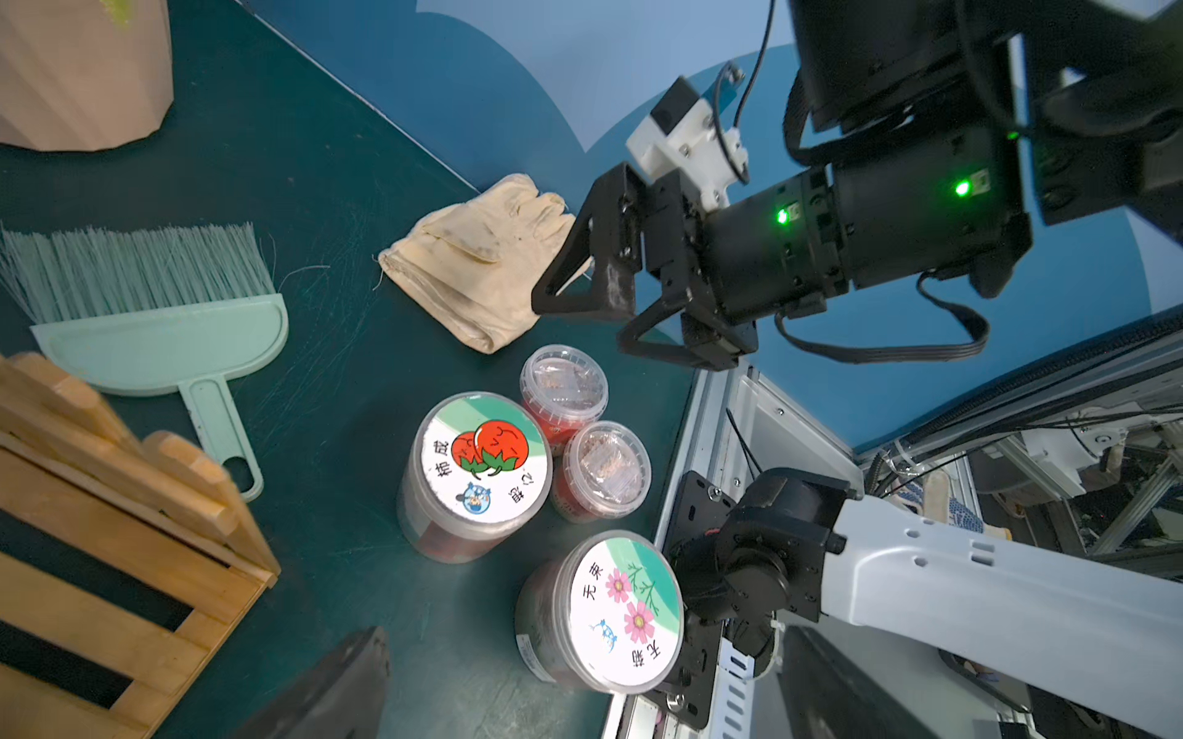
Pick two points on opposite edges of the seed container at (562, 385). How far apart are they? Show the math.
Actual size ~ 6.6 cm
Opposite edges: (535, 351), (589, 423)
Apparent size = sqrt((589 - 535)**2 + (423 - 351)**2) = 90 px
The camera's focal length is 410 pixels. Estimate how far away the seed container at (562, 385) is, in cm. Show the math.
Depth = focal length * actual size / apparent size = 410 * 6.6 / 90 = 30.1 cm
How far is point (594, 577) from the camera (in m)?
0.242
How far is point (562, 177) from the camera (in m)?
0.473
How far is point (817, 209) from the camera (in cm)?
18.3
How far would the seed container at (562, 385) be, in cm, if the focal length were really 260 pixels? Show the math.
Depth = focal length * actual size / apparent size = 260 * 6.6 / 90 = 19.1 cm
